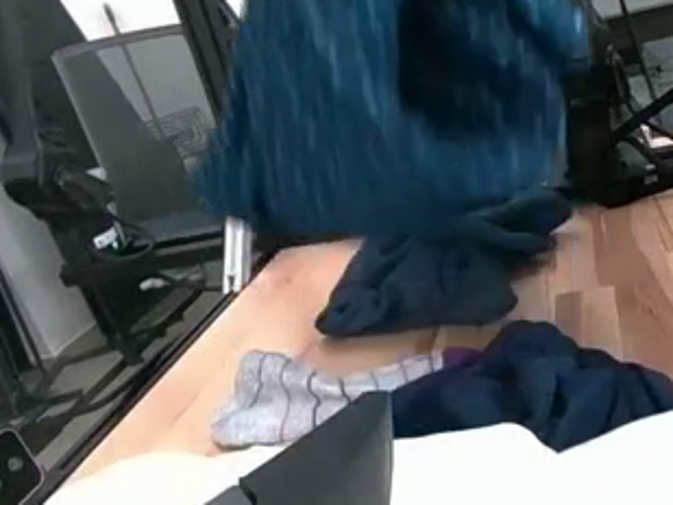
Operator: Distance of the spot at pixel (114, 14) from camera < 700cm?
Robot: Yes.
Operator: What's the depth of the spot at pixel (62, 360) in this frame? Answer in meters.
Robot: Approx. 3.092m.
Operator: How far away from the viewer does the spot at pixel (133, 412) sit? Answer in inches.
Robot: Approx. 21.5in.
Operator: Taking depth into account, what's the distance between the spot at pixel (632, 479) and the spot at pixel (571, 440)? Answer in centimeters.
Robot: Approx. 4.1cm.
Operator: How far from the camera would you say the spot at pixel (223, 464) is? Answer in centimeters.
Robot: Approx. 35.8cm.
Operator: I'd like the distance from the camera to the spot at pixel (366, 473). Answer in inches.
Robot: Approx. 3.3in.
